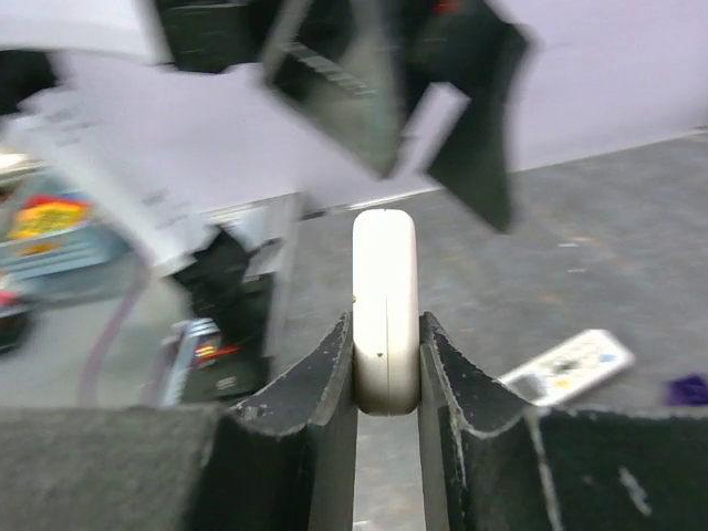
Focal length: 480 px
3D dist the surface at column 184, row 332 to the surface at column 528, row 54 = 55.1 centimeters
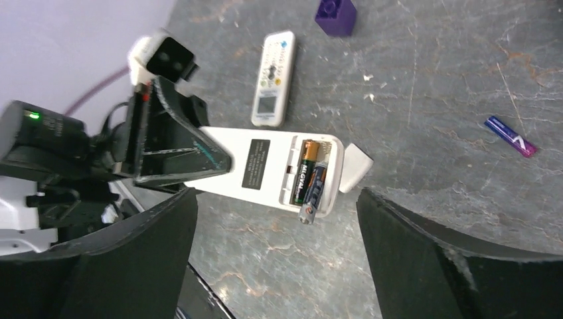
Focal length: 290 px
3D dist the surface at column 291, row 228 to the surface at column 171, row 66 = 22.9 centimeters
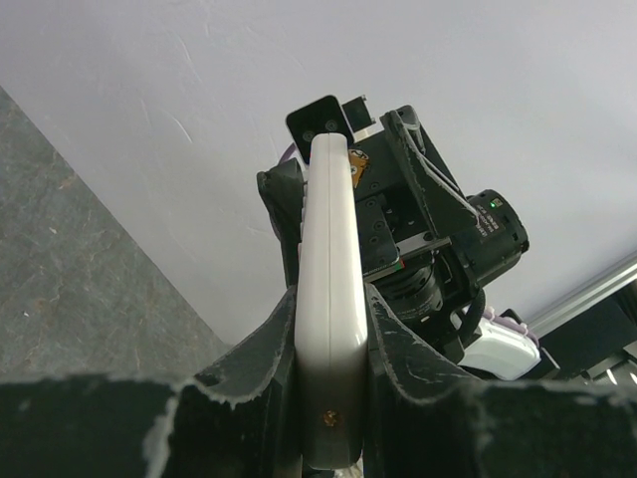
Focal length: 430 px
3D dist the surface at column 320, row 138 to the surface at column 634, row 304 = 407.0 centimeters
